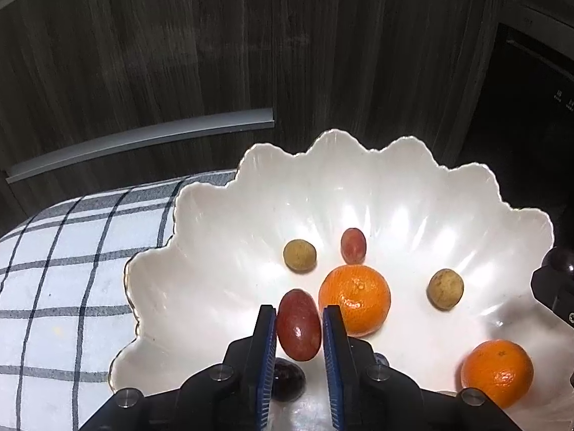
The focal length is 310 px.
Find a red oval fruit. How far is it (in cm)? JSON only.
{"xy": [298, 328], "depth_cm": 11.1}
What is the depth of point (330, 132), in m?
0.233
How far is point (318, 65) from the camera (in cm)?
46.0
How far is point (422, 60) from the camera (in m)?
0.477
